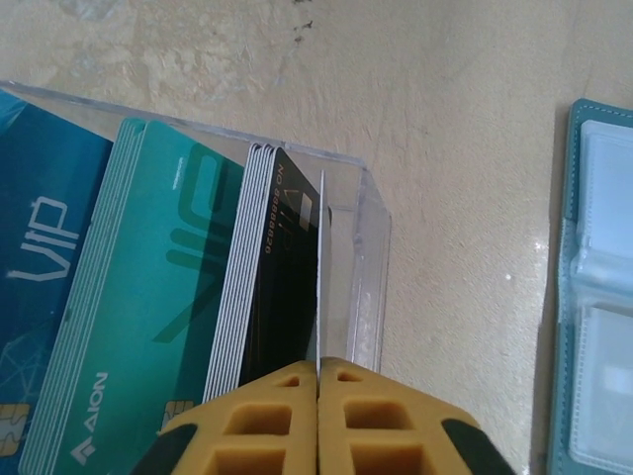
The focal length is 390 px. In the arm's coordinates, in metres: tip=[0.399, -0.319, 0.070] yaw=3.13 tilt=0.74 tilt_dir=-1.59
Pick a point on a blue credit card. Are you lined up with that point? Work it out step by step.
Blue credit card: at (53, 160)
Going straight down, the gripper lands at: (313, 366)
Gap right in the image ~ -0.067 m
Gap up in the image ~ 0.051 m
Image right, in the arm's axes = (cos(yaw), sin(yaw)) = (cos(3.13), sin(3.13)) = (-1.000, 0.012)
Image up, in the arm's axes = (-sin(yaw), cos(yaw)) = (-0.012, -1.000)
Move = gap right * image right + gap up * image up = -0.067 * (-1.000, 0.012) + 0.051 * (-0.012, -1.000) = (0.066, -0.052) m
Goal = tip + move = (0.399, -0.319) + (0.066, -0.052) = (0.465, -0.371) m
Distance to move = sqrt(0.066**2 + (-0.052)**2) = 0.084 m
Lined up (within 0.02 m)? 0.084 >= 0.02, so no
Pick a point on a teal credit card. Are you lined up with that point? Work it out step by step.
Teal credit card: at (148, 321)
Going straight down, the gripper lands at: (313, 366)
Gap right in the image ~ -0.042 m
Gap up in the image ~ 0.013 m
Image right, in the arm's axes = (cos(yaw), sin(yaw)) = (cos(3.13), sin(3.13)) = (-1.000, 0.012)
Image up, in the arm's axes = (-sin(yaw), cos(yaw)) = (-0.012, -1.000)
Move = gap right * image right + gap up * image up = -0.042 * (-1.000, 0.012) + 0.013 * (-0.012, -1.000) = (0.042, -0.014) m
Goal = tip + move = (0.399, -0.319) + (0.042, -0.014) = (0.441, -0.333) m
Distance to move = sqrt(0.042**2 + (-0.014)**2) = 0.044 m
Lined up (within 0.02 m)? 0.044 >= 0.02, so no
